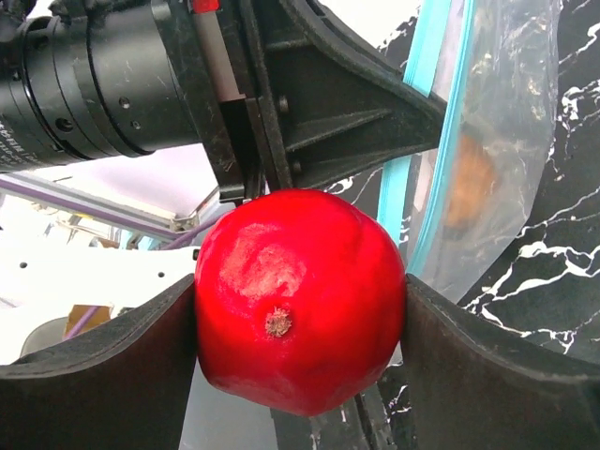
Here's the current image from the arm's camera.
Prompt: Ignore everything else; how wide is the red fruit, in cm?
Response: 6.3

